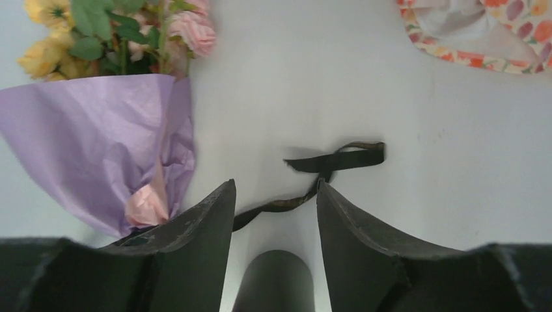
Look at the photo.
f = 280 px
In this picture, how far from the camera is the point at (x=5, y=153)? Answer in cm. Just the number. 43.5
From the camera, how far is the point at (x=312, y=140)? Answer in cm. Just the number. 42.0
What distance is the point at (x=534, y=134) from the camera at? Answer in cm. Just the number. 40.7
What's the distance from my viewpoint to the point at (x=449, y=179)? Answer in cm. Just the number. 40.4
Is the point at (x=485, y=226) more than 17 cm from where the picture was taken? yes
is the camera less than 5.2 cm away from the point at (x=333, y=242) no
